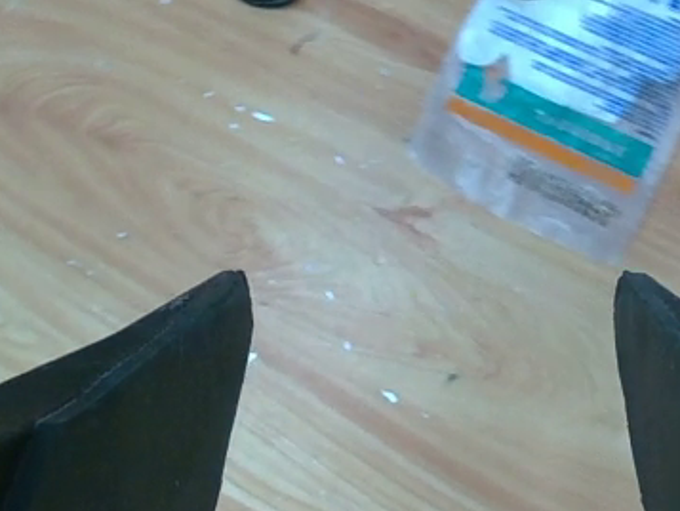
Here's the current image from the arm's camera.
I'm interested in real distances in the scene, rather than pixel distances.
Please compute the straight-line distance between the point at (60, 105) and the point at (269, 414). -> Roughly 16.3 centimetres
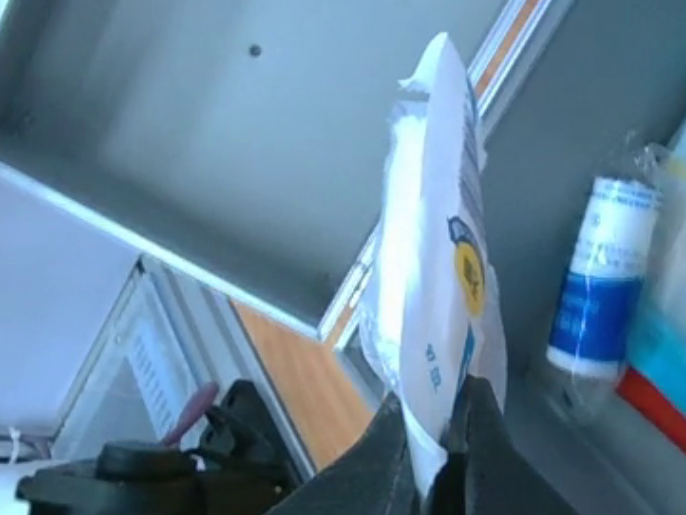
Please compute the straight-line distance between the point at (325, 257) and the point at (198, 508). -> Roughly 19.2 centimetres
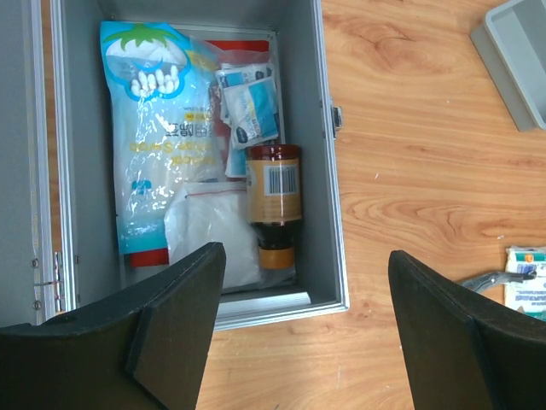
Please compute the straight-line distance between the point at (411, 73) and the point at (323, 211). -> Roughly 23.3 centimetres
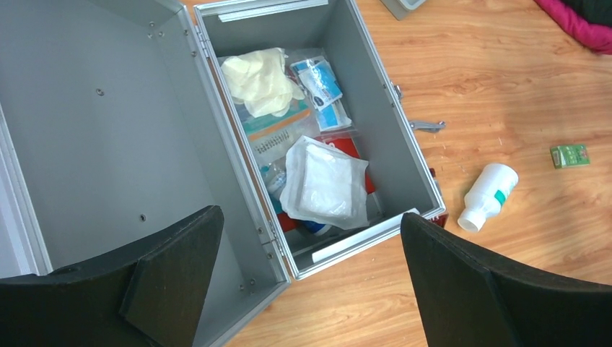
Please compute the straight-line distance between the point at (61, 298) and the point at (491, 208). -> Roughly 44.6 centimetres
